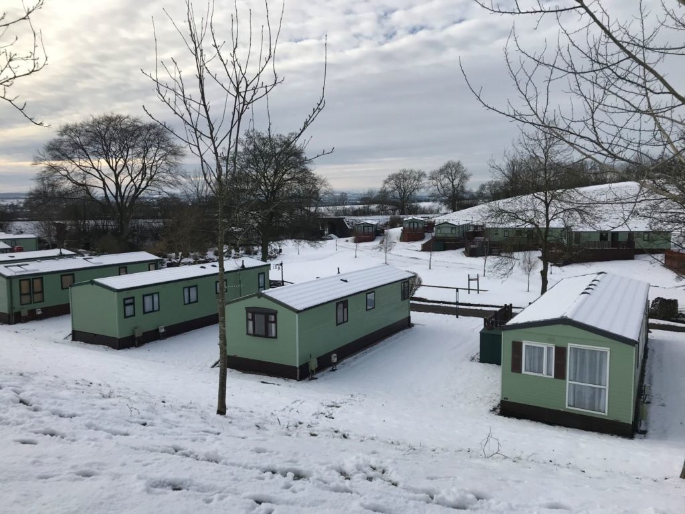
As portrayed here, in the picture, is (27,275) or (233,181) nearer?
(233,181)

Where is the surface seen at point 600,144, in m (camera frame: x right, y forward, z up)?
(3.40, 6.17, 1.49)

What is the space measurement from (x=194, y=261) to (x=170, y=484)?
42.0m

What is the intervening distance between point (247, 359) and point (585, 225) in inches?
1439

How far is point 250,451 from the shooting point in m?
7.24

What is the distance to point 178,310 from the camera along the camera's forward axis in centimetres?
2223

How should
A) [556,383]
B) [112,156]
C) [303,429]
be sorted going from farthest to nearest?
[112,156] → [556,383] → [303,429]

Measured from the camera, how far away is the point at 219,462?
6559mm

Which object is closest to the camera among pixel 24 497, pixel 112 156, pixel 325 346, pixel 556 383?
pixel 24 497

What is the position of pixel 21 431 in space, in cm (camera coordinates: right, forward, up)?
(-467, 680, -253)

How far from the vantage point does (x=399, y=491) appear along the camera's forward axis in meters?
6.18

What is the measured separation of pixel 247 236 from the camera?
3881cm

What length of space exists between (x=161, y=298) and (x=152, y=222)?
4010 centimetres

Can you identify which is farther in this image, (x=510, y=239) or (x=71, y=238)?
(x=71, y=238)

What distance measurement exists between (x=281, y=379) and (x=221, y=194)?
887 cm

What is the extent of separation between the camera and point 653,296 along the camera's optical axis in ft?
93.7

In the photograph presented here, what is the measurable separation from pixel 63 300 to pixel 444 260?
1267 inches

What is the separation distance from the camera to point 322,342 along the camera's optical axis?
17047mm

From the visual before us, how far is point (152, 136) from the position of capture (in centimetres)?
4238

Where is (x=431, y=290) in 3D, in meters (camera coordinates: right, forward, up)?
(6.08, 32.09, -2.32)

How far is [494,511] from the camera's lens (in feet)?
19.4

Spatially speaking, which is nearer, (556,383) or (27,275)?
(556,383)

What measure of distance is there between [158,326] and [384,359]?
10.6 meters
